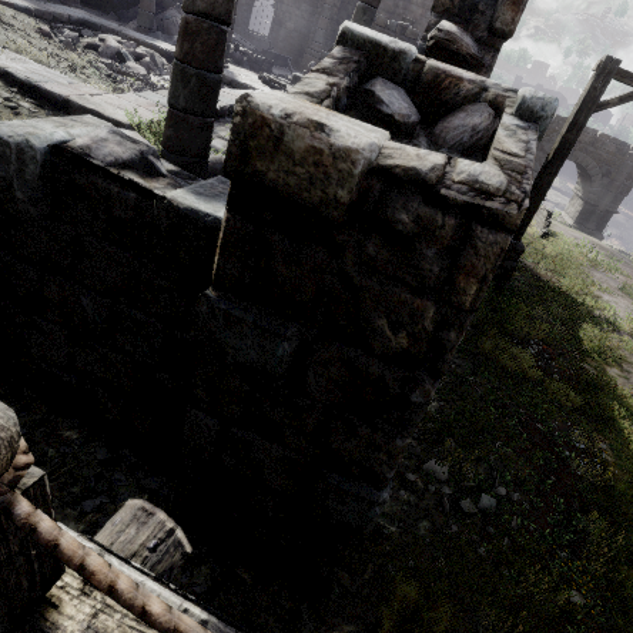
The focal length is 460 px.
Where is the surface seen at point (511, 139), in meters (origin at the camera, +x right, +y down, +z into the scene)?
(1.02, -0.93, 2.25)

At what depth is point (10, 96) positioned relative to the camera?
798 cm

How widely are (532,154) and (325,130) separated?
3.46ft

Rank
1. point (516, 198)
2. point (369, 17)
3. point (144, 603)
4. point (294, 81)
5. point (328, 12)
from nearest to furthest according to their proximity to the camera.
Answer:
1. point (144, 603)
2. point (516, 198)
3. point (369, 17)
4. point (294, 81)
5. point (328, 12)

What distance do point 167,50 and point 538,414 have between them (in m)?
16.9

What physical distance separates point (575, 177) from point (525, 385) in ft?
250

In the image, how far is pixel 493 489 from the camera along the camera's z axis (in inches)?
193

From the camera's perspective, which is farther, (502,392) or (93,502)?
(502,392)

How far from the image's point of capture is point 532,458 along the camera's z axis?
5.49m

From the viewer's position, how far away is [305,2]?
27495mm

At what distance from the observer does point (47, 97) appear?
843 cm

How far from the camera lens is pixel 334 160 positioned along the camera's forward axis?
2004mm

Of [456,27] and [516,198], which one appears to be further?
[456,27]

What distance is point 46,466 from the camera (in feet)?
11.9

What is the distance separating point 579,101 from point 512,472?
6.83m

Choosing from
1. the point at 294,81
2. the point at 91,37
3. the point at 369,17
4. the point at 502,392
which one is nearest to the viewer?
the point at 502,392

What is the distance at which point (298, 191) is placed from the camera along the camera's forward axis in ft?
6.94

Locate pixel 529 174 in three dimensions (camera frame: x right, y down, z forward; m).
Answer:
(1.00, -0.66, 2.01)

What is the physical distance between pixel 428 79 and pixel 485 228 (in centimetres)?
135

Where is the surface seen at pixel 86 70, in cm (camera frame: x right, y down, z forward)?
(-568, -619, 1165)

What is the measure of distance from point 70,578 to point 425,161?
2.02m

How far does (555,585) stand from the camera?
416 centimetres

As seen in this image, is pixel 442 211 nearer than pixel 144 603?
No
